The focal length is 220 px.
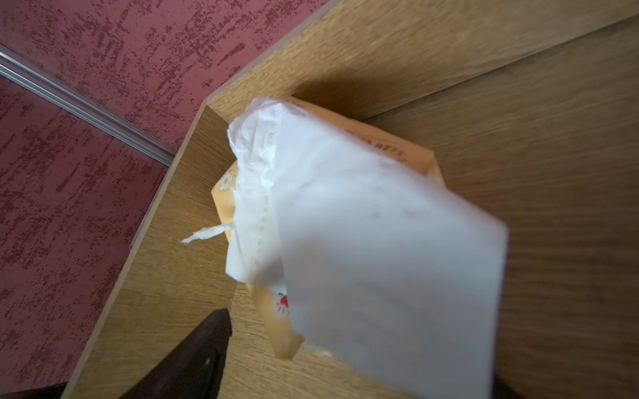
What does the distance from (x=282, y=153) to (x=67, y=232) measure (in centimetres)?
61.9

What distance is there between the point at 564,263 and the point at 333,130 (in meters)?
0.103

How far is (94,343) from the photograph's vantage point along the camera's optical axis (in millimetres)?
131

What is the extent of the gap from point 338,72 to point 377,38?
0.095 feet

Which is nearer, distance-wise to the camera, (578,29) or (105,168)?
(578,29)

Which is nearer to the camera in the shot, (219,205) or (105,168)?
(219,205)

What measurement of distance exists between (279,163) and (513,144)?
0.393ft

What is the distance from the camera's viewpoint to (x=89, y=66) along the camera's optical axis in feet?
1.333

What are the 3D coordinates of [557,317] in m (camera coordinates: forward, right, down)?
(0.083, 0.090, 0.042)

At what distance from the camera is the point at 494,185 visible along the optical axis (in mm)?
113

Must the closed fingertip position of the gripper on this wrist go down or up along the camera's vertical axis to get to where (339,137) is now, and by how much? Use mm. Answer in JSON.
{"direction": "up", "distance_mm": 69}

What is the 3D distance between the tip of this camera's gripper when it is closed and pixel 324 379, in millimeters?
51

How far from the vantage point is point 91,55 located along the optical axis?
1.261ft

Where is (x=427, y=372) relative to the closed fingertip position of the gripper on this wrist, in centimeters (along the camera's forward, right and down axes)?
(-4.4, 2.5, -1.3)

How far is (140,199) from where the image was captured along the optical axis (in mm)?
572

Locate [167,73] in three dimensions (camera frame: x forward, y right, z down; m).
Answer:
(0.387, -0.257, -0.198)

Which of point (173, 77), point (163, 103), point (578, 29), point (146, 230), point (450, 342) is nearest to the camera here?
point (450, 342)

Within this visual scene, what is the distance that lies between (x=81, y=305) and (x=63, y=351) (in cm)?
7.3

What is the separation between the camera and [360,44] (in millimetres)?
130

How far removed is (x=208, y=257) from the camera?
0.185m

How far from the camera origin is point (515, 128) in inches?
4.63

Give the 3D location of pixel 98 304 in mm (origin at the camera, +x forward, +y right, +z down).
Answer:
(468, -455, 211)

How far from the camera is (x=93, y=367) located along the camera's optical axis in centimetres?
12.8

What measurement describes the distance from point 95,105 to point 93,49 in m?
0.184

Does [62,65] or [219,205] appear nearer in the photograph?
[219,205]

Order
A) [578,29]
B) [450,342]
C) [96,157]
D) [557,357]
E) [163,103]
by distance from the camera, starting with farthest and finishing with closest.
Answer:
[96,157], [163,103], [578,29], [557,357], [450,342]

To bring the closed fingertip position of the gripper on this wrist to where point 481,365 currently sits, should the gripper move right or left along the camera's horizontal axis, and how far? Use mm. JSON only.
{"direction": "right", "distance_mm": 36}
